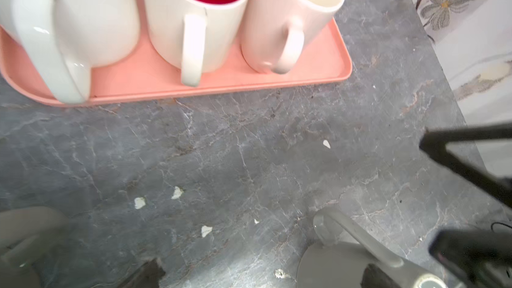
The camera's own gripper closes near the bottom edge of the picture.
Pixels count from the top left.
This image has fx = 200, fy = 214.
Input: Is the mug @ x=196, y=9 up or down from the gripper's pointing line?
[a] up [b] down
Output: a
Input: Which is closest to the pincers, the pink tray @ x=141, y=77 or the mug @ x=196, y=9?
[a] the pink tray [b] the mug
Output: b
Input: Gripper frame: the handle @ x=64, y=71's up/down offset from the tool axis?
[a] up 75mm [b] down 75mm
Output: a
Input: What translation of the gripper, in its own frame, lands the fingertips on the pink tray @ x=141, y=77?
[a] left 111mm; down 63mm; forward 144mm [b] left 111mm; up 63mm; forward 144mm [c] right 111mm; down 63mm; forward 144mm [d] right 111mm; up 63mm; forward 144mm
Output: b
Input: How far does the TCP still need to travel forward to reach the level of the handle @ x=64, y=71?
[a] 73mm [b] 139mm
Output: a
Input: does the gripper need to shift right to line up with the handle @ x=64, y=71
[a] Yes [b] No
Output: b
